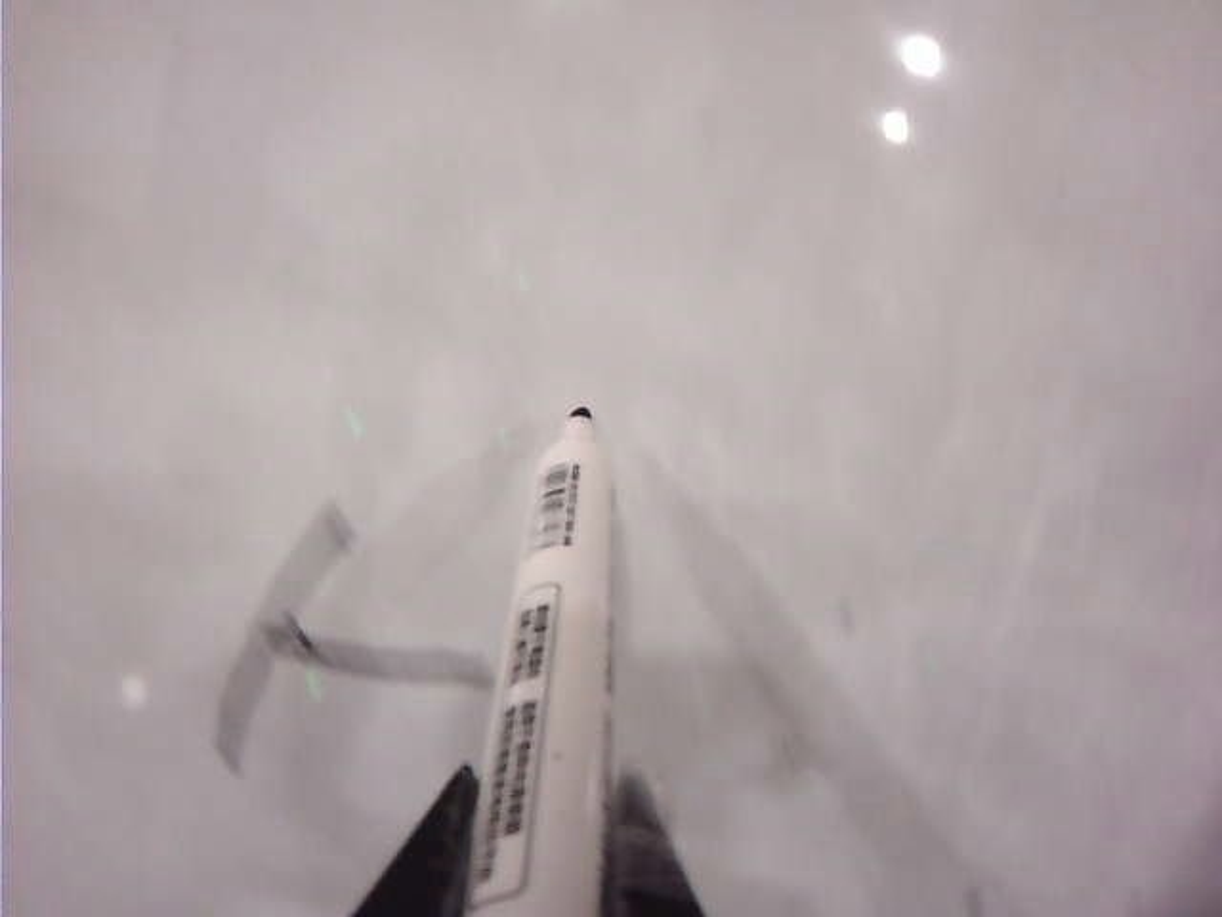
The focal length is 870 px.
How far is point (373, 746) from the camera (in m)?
0.222
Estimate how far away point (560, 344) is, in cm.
19.3
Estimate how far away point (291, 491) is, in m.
0.215
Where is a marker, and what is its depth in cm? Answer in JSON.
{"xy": [545, 782], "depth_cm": 8.9}
